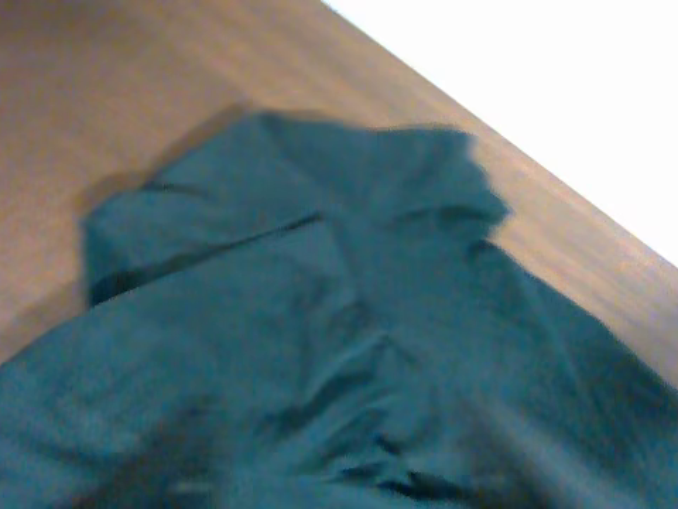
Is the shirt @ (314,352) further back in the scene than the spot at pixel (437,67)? No.
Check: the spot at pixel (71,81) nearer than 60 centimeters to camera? Yes.
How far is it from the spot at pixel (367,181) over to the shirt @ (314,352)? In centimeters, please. 16.1 centimeters.
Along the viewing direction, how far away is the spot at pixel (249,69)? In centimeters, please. 41.0 centimeters.
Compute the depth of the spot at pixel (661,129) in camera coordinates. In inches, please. 17.0 inches.
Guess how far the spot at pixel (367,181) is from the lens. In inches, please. 16.4 inches.
